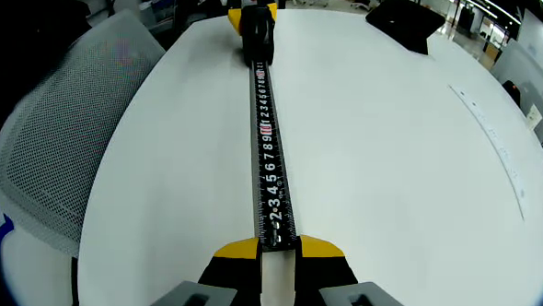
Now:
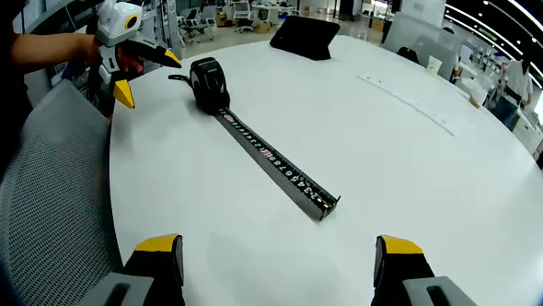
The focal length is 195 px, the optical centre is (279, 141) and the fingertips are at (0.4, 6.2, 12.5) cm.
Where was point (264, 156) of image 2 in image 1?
[260, 131]
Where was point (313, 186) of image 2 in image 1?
[284, 202]
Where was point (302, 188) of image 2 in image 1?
[268, 196]
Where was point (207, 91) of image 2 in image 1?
[252, 38]
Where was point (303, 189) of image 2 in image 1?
[268, 198]
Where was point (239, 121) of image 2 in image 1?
[269, 80]
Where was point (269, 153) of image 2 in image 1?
[269, 130]
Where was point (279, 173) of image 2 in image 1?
[258, 161]
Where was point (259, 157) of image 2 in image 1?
[255, 129]
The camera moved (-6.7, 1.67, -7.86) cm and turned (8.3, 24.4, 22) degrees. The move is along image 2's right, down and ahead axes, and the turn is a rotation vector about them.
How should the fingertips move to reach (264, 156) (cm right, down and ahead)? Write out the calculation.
Same point in image 1: (260, 131)
Lens distortion: small
Corrected for the turn = (260, 131) rotated by (-8.3, -24.4, -22) degrees = (171, 186)
Parallax in x = 171 - 264 = -93 px
Pixels from centre = 171 - 279 = -108 px
Depth = (focal length * move right - pixels from centre * move ahead) / parallax = (195 * (-6.7) - (-108) * (-7.86)) / (-93) = (-1306.5 - 848.88) / (-93) = -2155.38 / (-93) = 23.2 cm
Right of the camera = (x - centre x) * depth / focal length = (264 - 279) * 23.2 / 195 = -1.8 cm
Down from the camera = (y - centre y) * depth / focal length = (156 - 141) * 23.2 / 195 = 1.8 cm
Offset = (right, down, depth) - fingertips = (-1.8, 1.8, 23.2) - (0.4, 6.2, 12.5) = (-2.2, -4.4, 10.7) cm
Would closing now pinch that exact spot? no
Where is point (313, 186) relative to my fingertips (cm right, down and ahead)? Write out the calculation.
Same point in image 1: (284, 202)
Lens distortion: small
Corrected for the turn = (284, 202) rotated by (-8.3, -24.4, -22) degrees = (229, 249)
Parallax in x = 229 - 313 = -84 px
Pixels from centre = 229 - 279 = -50 px
Depth = (focal length * move right - pixels from centre * move ahead) / parallax = (195 * (-6.7) - (-50) * (-7.86)) / (-84) = (-1306.5 - 393) / (-84) = -1699.5 / (-84) = 20.2 cm
Right of the camera ~ 3.6 cm
Down from the camera ~ 4.8 cm
Offset = (right, down, depth) - fingertips = (3.6, 4.8, 20.2) - (0.4, 6.2, 12.5) = (3.2, -1.4, 7.7) cm
Would closing now pinch that exact spot? no
